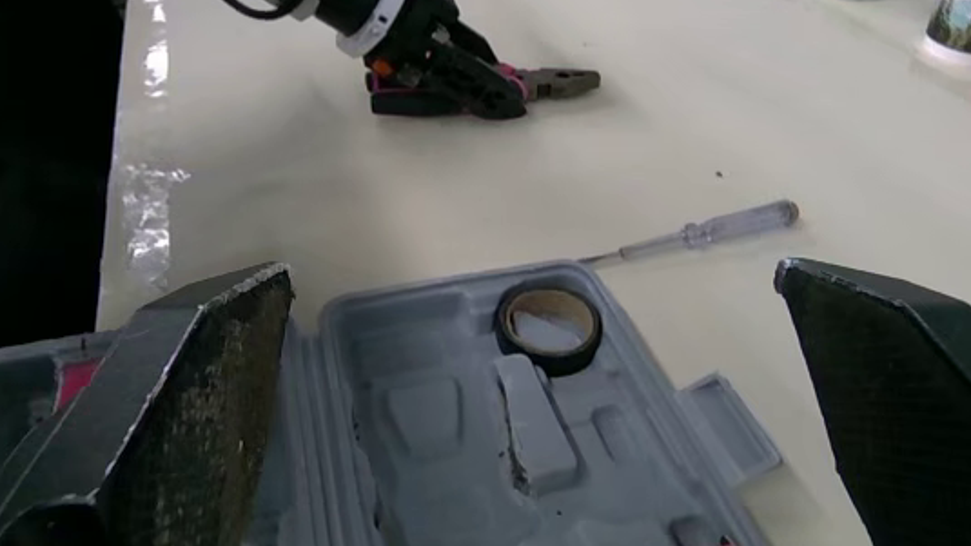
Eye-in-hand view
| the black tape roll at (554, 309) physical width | 4.3 cm. |
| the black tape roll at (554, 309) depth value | 29.6 cm. |
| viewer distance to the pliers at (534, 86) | 44.8 cm. |
